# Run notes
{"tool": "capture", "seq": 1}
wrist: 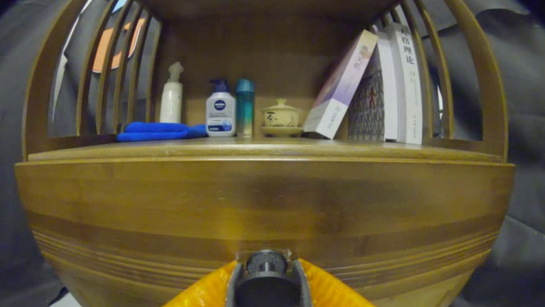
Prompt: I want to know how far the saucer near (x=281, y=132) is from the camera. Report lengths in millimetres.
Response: Approximately 406 mm.

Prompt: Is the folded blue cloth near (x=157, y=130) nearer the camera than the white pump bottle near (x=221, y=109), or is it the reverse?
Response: The folded blue cloth.

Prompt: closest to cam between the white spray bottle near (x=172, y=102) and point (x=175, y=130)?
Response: Point (x=175, y=130).

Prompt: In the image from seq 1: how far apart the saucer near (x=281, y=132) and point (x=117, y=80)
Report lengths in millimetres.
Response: Approximately 332 mm.

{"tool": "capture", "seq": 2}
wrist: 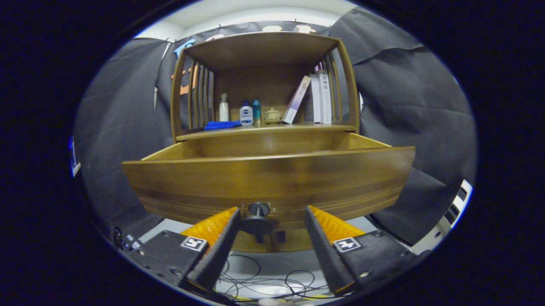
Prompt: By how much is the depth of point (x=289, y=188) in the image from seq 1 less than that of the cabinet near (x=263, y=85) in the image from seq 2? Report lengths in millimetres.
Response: 463 mm.

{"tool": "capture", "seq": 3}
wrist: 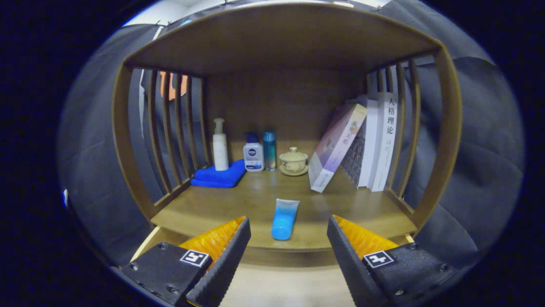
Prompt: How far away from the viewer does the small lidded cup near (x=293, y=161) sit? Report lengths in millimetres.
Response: Approximately 422 mm.

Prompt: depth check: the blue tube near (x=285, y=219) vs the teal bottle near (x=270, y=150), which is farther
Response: The teal bottle.

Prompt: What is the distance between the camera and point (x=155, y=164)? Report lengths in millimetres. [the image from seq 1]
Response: Approximately 134 mm.

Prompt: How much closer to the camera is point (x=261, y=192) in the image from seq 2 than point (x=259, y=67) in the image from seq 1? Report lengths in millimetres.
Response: 332 mm.

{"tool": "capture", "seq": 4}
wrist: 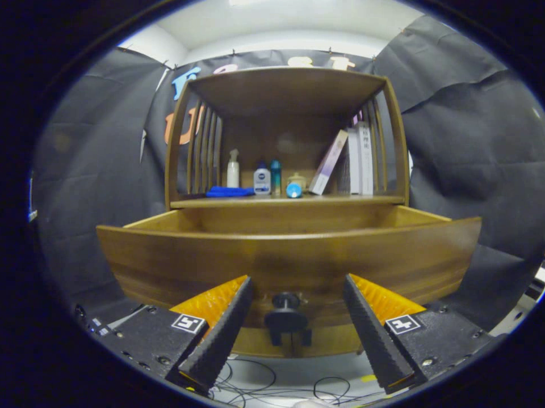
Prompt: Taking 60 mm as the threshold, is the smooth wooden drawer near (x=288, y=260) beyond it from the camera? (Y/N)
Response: Y.

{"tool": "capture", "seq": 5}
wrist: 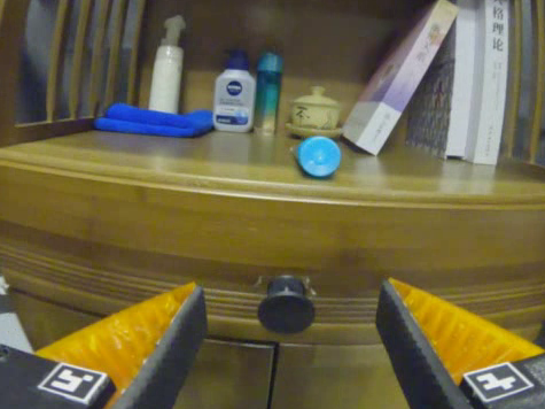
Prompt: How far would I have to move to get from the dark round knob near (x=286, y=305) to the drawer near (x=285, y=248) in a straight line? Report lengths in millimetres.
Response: Approximately 52 mm.

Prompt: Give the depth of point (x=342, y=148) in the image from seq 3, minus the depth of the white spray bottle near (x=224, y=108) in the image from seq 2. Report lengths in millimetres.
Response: -281 mm.

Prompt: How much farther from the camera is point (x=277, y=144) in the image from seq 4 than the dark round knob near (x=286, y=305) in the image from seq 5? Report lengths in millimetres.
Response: 462 mm.

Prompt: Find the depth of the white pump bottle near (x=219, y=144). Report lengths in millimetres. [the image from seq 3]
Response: Approximately 468 mm.

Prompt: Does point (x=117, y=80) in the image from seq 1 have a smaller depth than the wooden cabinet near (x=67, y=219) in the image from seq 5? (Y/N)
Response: N.

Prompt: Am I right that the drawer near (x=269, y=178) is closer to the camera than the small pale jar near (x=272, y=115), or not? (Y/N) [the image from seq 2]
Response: Y.

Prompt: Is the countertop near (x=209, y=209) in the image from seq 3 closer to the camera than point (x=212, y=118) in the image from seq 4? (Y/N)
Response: Y.

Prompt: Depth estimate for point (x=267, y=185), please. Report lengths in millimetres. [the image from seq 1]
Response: Approximately 138 mm.

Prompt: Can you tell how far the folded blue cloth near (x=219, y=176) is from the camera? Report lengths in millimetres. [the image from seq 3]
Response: Approximately 407 mm.

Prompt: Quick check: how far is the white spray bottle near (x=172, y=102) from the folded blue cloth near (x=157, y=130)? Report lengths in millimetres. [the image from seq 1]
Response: Approximately 119 mm.

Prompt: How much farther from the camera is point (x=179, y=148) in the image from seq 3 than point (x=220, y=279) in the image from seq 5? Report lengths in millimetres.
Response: 115 mm.

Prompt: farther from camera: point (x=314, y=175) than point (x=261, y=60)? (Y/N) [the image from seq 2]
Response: N.

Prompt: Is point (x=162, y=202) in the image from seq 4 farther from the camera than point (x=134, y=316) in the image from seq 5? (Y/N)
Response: Y.

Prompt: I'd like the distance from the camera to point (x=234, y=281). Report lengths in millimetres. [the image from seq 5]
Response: Approximately 265 mm.

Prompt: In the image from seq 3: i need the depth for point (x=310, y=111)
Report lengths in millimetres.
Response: Approximately 450 mm.

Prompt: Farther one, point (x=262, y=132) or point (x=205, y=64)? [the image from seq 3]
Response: Point (x=262, y=132).

